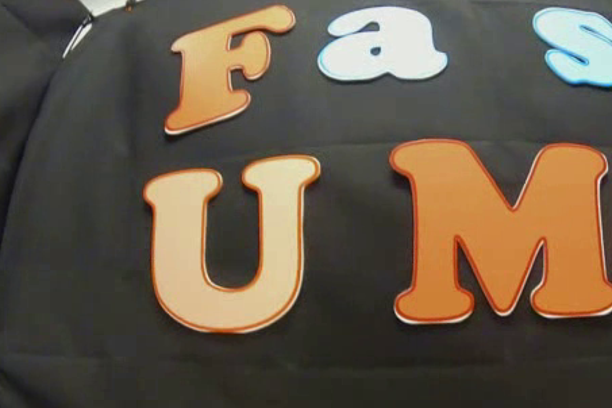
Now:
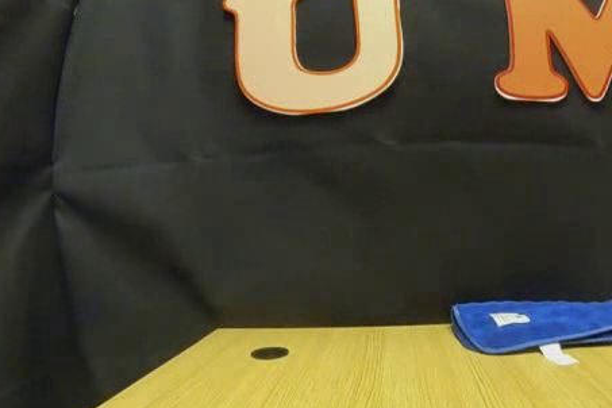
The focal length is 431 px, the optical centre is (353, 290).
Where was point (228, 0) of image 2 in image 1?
[148, 190]
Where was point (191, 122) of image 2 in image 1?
[113, 321]
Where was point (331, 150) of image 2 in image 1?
[234, 364]
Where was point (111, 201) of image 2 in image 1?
[44, 384]
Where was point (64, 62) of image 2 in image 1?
[8, 240]
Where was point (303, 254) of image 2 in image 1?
out of view
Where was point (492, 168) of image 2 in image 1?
[390, 384]
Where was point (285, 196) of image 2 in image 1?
[193, 403]
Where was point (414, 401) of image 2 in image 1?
out of view
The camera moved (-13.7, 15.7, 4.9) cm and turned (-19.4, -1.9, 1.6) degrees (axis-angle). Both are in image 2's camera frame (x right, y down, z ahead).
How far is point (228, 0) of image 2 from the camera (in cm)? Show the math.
Match in image 1: (148, 190)
Lens distortion: too large to triangulate
Depth by eye: about 56.1 cm
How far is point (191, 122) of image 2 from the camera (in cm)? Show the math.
Match in image 1: (113, 321)
Lens distortion: too large to triangulate
Depth by eye: about 62.8 cm
